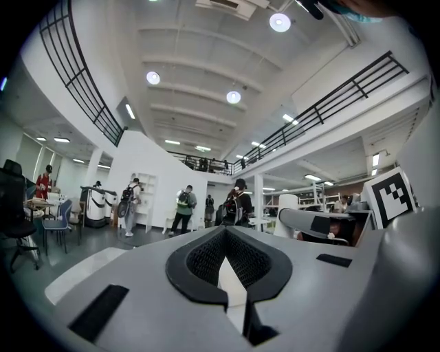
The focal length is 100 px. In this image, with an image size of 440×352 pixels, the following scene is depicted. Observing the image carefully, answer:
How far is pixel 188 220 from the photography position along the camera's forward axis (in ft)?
10.34

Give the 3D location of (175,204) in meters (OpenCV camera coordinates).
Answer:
(-1.625, 0.964, 3.306)

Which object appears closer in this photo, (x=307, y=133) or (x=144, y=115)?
(x=307, y=133)

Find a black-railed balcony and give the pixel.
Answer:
[343, 92]

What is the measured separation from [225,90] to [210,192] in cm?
537.0

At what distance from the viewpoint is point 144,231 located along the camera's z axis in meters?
2.42

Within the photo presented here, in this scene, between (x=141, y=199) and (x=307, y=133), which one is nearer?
(x=307, y=133)

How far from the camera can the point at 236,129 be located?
6.10 metres

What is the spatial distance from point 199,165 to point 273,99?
466.4 centimetres

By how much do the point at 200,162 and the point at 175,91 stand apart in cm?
389.2

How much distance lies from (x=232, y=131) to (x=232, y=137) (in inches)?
17.13

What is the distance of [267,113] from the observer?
372.4 cm

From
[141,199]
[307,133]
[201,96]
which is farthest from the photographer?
[201,96]

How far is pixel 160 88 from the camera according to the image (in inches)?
146.34

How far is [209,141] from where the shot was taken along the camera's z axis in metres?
7.86

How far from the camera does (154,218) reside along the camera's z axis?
296.8 centimetres

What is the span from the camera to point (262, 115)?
13.041ft

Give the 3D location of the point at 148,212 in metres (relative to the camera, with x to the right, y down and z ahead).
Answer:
(-2.213, 1.086, 2.619)
